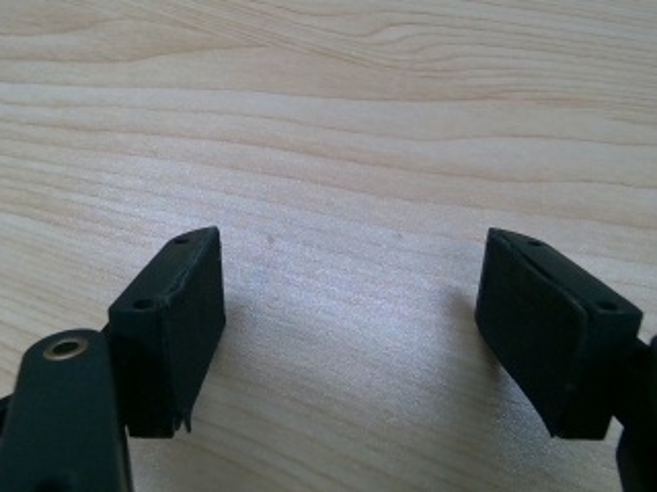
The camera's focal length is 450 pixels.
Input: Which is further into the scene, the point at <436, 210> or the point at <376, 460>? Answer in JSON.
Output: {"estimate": "point at <436, 210>"}
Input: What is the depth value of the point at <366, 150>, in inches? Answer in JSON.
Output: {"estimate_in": 5.2}
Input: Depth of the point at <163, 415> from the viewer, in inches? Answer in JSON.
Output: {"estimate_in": 2.6}
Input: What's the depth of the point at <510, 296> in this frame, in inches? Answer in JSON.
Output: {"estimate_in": 3.2}
